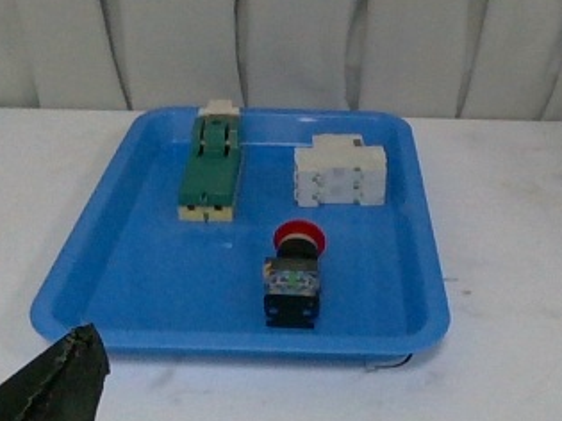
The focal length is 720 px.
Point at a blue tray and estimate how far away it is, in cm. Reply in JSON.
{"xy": [141, 264], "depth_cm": 53.8}
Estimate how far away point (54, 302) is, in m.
0.454
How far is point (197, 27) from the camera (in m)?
0.702
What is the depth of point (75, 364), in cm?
9.0
